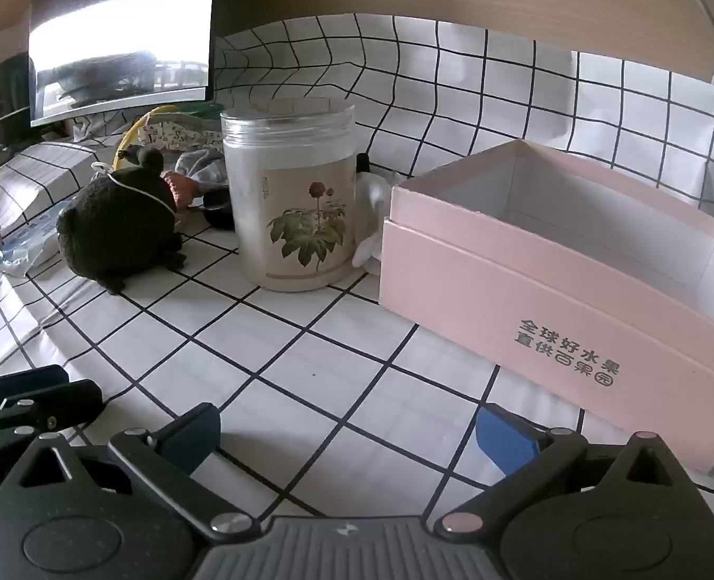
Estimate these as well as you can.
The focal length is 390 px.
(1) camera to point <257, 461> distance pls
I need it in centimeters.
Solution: About 13.3 centimetres
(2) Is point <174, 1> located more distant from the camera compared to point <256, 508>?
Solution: Yep
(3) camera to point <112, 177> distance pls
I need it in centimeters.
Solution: About 20.7 centimetres
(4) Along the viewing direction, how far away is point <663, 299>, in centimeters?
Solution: About 10.9 centimetres
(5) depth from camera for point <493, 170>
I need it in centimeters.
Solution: About 25.9 centimetres
